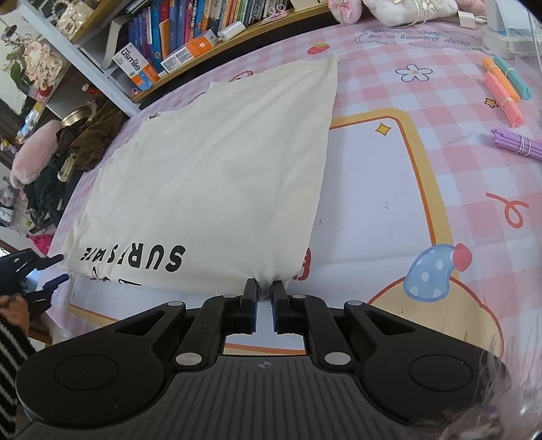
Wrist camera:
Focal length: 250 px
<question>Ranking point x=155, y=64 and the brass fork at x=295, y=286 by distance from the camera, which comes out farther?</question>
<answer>This photo doesn't show any brass fork.</answer>
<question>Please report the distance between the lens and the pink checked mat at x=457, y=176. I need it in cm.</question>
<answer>14.1 cm</answer>
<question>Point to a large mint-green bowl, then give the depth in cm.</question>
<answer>This image doesn't seem to have a large mint-green bowl in it.</answer>
